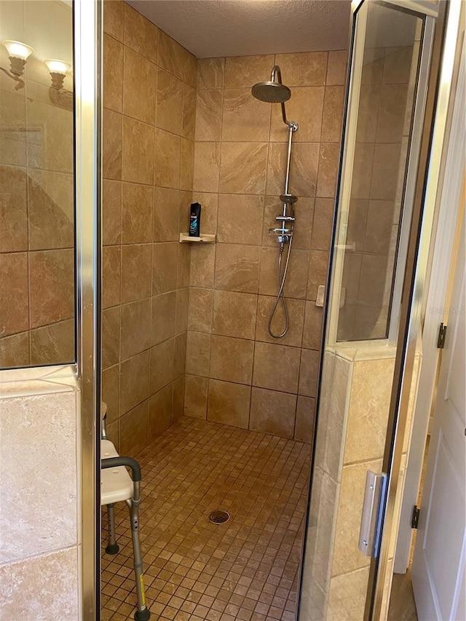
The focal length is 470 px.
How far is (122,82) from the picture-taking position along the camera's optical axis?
2.25 m

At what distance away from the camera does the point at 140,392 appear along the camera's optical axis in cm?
270

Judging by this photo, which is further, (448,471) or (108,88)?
(108,88)

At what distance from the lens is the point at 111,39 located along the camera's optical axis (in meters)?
2.14

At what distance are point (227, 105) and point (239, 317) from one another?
1336 mm

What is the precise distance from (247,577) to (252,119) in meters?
2.45

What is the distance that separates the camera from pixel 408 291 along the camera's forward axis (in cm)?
78

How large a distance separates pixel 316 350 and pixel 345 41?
175 cm

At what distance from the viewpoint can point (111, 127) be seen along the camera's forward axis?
2.21 meters

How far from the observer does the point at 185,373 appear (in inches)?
129

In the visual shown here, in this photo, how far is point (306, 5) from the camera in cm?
213

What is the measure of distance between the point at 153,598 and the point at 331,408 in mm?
1125

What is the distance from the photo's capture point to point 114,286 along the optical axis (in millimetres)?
2359

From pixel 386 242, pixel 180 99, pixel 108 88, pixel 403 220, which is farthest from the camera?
pixel 180 99

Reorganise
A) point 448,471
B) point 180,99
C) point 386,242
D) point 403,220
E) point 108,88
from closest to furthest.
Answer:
1. point 403,220
2. point 386,242
3. point 448,471
4. point 108,88
5. point 180,99

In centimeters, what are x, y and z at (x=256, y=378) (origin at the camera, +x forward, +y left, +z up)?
(312, -16, -46)

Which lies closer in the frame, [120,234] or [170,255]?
[120,234]

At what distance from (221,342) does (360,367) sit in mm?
2157

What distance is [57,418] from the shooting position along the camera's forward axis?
88cm

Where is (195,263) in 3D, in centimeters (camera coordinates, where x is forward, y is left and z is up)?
(314, 25, 32)

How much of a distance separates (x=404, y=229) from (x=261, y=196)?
7.10ft

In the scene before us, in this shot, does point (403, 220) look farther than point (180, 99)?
No

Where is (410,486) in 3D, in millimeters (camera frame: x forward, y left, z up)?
(1843, -700, -696)
